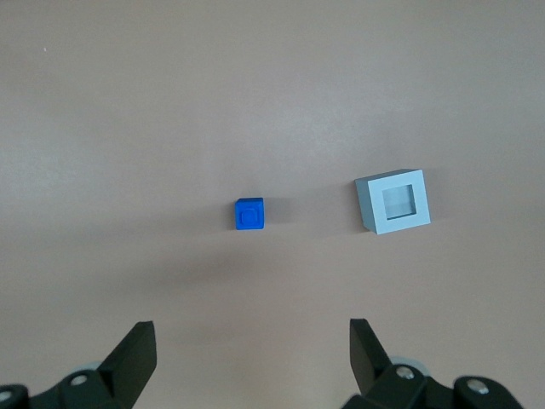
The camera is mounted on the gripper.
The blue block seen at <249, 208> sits 53 cm from the camera.
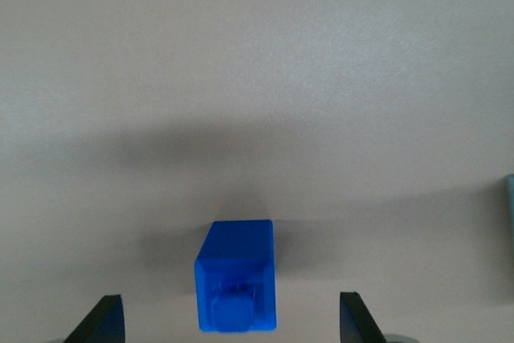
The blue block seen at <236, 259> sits 20 cm from the camera.
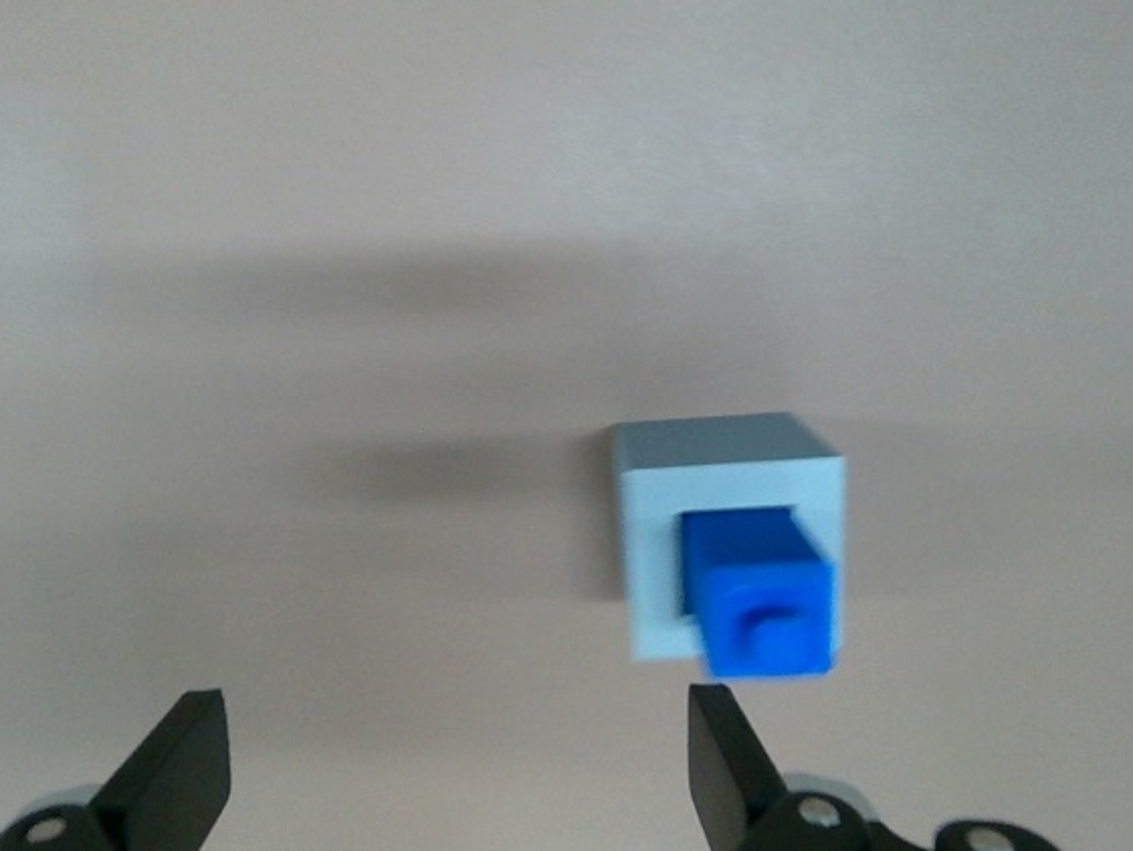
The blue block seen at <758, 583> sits 30 cm from the camera.
